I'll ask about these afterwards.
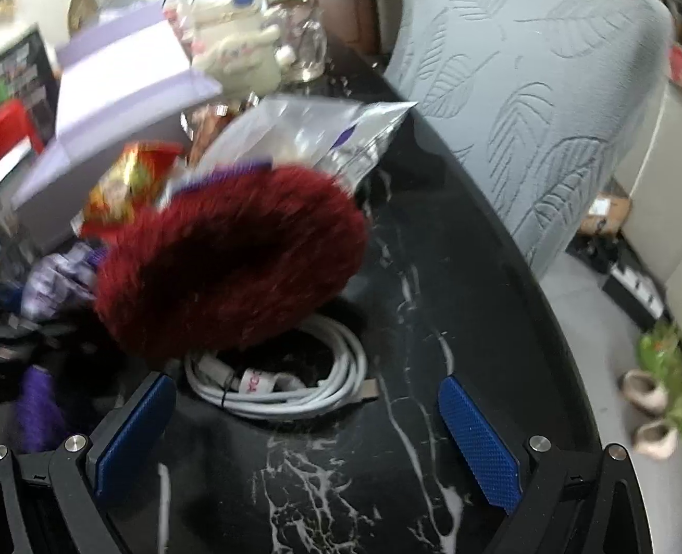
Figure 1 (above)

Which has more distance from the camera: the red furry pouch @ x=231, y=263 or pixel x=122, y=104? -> pixel x=122, y=104
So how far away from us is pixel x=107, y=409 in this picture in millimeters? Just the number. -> 117
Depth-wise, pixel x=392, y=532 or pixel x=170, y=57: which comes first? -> pixel x=392, y=532
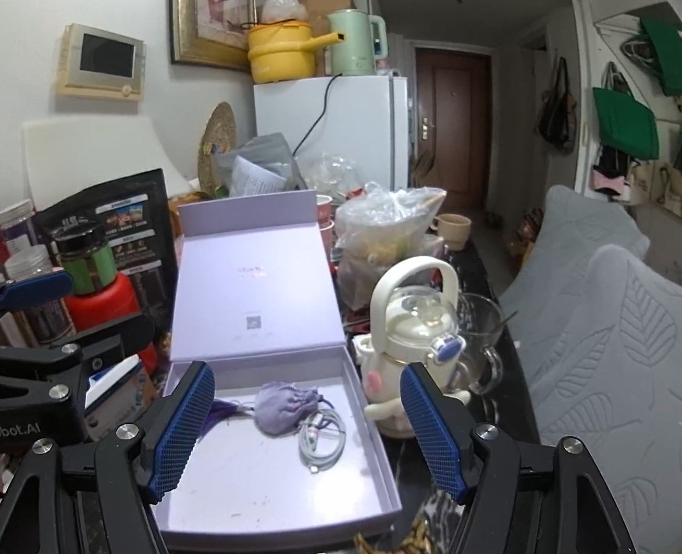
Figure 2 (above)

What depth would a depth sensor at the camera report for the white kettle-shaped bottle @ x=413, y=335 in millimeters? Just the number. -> 269
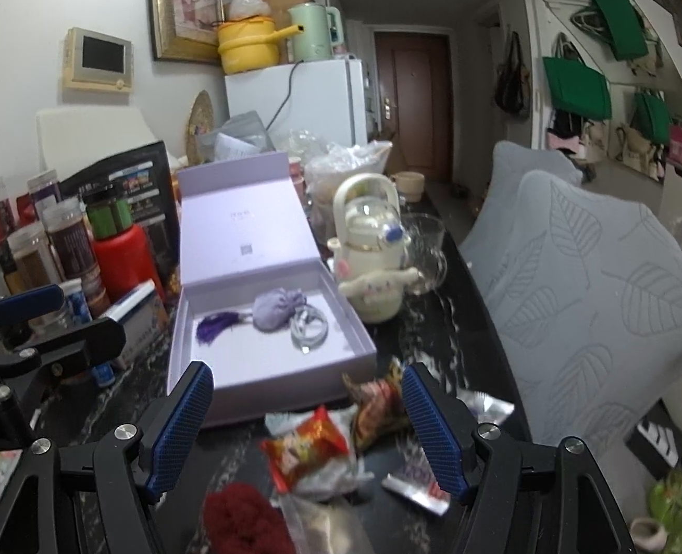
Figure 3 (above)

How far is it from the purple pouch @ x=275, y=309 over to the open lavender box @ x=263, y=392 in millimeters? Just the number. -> 151
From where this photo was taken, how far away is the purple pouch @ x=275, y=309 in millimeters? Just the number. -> 433
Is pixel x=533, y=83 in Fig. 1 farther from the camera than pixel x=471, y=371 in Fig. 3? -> No
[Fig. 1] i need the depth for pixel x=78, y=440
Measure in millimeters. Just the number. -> 55
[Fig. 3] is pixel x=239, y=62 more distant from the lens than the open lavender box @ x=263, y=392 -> Yes
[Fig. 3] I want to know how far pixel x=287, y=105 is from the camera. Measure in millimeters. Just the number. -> 1022
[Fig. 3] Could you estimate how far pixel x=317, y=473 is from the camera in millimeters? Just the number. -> 223
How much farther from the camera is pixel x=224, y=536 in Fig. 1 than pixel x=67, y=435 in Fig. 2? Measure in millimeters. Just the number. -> 23
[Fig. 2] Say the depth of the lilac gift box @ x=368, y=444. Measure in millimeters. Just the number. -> 297
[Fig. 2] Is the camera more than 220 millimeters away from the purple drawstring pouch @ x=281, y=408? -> Yes
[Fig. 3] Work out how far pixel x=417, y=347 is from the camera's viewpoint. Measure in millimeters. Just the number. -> 406
